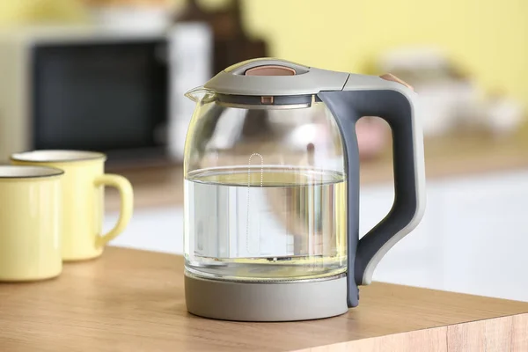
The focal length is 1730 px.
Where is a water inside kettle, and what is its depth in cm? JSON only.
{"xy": [266, 223], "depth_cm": 148.4}
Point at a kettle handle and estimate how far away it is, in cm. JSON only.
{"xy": [404, 169], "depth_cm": 150.2}
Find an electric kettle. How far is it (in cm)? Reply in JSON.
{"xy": [289, 190], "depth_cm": 148.8}
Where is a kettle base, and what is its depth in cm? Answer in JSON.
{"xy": [266, 299], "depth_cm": 147.7}
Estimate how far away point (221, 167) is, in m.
1.544
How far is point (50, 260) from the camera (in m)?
1.670
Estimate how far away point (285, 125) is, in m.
1.497
